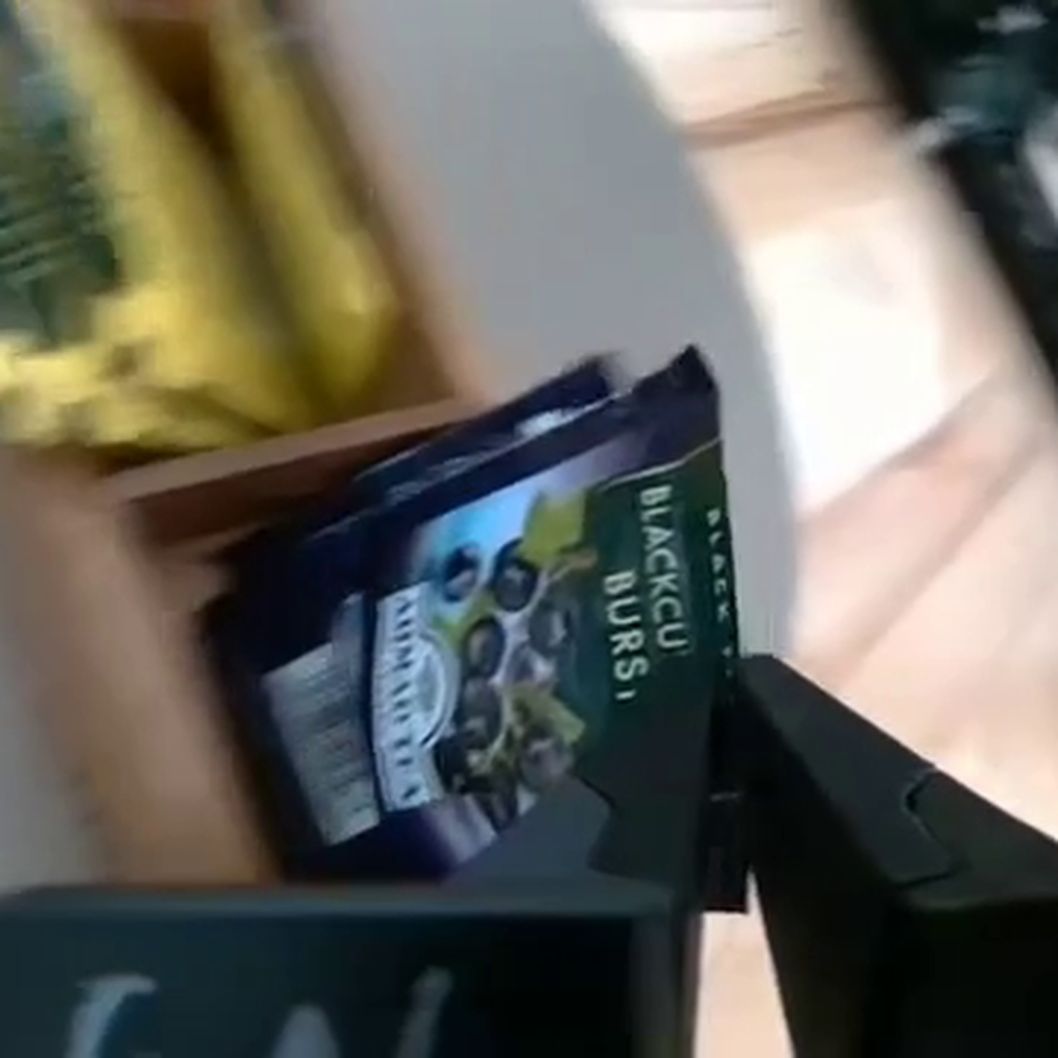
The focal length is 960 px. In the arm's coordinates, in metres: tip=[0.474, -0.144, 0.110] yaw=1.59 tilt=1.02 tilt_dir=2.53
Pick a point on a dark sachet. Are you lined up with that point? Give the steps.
Dark sachet: at (445, 633)
Going straight down, the gripper lands at: (490, 759)
Error right in the image: about -0.009 m
Error up in the image: about 0.018 m
Image right, in the arm's axes = (cos(yaw), sin(yaw)) = (cos(1.59), sin(1.59)) = (-0.019, 1.000)
Image up, in the arm's axes = (-sin(yaw), cos(yaw)) = (-1.000, -0.019)
Move = error right * image right + error up * image up = -0.009 * (-0.019, 1.000) + 0.018 * (-1.000, -0.019) = (-0.018, -0.009) m
New position = tip + move = (0.474, -0.144) + (-0.018, -0.009) = (0.456, -0.153) m
Distance to move = sqrt((-0.018)^2 + (-0.009)^2) = 0.02012 m
Lined up (within 0.02 m)? 0.02012 >= 0.02, so no
